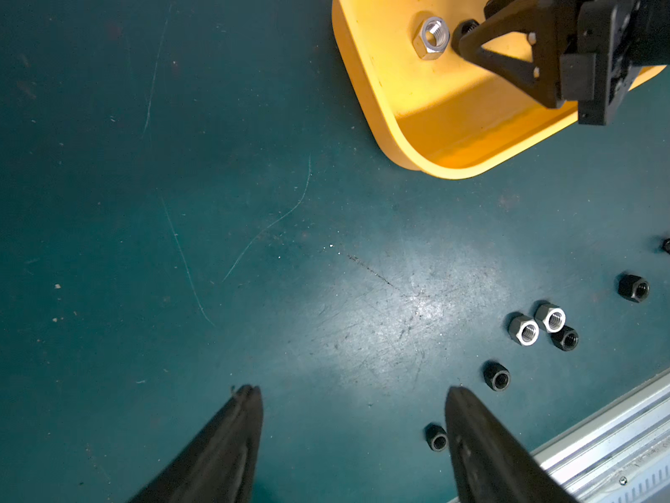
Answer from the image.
If you rotated this photo by 180 degrees, would the silver nut near 430,43 be the higher of the two, compared with the small black nut near 567,338?
(a) no (b) yes
a
To switch this shot from landscape to portrait, suppose you rotate it a quarter turn to the left, counterclockwise. Would the small black nut near 567,338 then sit above or below the silver nut near 430,43?
(a) below (b) above
b
Is it untrue that the silver nut near 430,43 is not right of the small black nut near 567,338?
(a) no (b) yes
a
